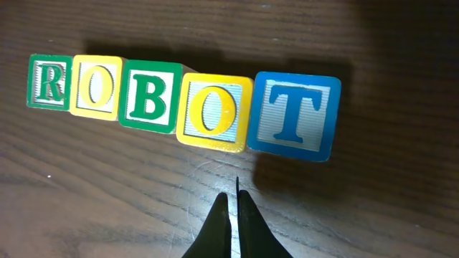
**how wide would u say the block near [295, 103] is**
roughly 3.0 centimetres

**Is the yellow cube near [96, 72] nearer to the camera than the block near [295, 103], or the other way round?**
The block, I think.

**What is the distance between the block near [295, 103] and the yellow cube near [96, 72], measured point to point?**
approx 9.3 centimetres

